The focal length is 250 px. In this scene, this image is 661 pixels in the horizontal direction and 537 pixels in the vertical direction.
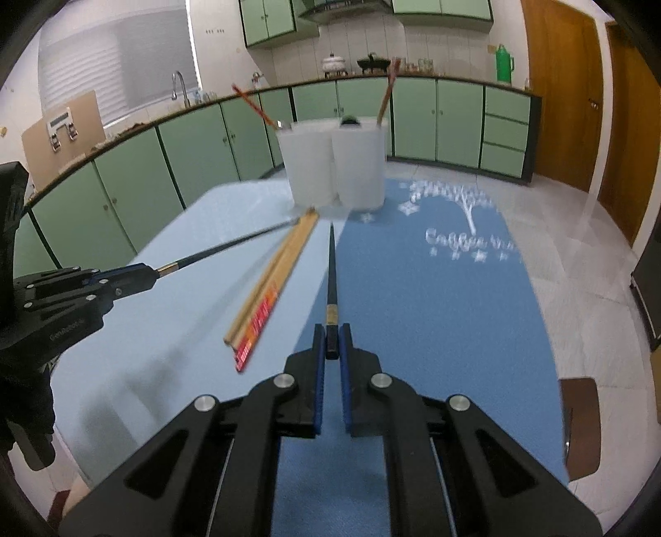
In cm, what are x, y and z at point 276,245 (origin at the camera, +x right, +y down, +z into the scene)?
(-6.9, -3.2, 31.6)

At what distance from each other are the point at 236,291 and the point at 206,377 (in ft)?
0.339

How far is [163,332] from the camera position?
8.80 inches

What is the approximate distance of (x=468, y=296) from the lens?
0.216m

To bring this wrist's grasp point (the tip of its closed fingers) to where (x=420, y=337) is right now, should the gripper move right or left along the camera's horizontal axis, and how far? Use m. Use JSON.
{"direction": "right", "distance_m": 0.071}

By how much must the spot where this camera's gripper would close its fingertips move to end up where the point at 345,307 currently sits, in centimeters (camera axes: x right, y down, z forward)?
(1.2, -0.3, 9.9)

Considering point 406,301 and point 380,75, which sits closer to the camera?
point 406,301

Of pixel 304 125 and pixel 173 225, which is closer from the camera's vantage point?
pixel 304 125

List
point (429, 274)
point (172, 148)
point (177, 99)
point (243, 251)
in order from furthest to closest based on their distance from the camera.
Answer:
point (177, 99)
point (172, 148)
point (243, 251)
point (429, 274)

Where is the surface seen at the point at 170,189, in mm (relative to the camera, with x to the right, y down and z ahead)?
(-983, -490, 1267)

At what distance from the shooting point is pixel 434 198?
1.194 ft

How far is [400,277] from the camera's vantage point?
24.7cm

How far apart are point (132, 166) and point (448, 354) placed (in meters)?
1.576

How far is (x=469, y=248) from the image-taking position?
0.878 ft

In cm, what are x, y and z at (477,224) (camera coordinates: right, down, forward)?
(20.0, -6.2, 30.2)

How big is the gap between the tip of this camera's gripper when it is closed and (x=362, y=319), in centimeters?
9.0

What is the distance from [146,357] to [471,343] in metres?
0.309

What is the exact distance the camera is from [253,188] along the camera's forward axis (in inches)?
18.93

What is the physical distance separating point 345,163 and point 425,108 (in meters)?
1.810

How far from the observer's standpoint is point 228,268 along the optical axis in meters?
0.292

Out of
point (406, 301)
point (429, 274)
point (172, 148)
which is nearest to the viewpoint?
point (406, 301)

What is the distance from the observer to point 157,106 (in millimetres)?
1319

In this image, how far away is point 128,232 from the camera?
108.4 centimetres

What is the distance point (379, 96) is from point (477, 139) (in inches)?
33.23

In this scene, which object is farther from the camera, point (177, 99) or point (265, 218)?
point (177, 99)

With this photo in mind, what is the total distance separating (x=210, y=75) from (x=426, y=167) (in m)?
2.145

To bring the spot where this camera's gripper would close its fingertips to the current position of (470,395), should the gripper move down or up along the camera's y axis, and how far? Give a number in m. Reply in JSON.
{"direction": "down", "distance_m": 0.054}
